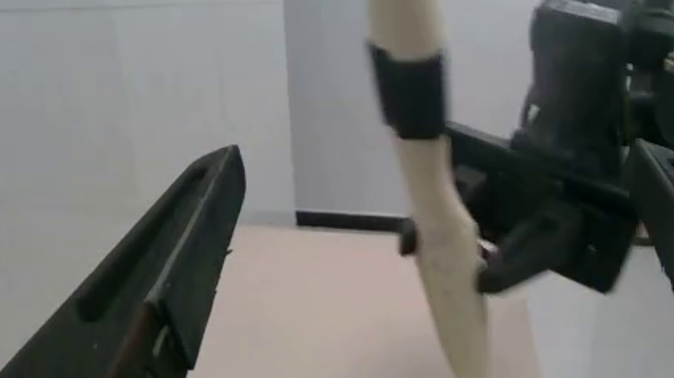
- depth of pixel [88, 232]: 74 cm
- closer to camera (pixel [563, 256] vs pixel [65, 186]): pixel [563, 256]
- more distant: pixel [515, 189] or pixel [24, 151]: pixel [24, 151]
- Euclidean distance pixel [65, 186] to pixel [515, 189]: 61 cm
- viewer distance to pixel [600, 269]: 25 cm
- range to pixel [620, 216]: 23 cm
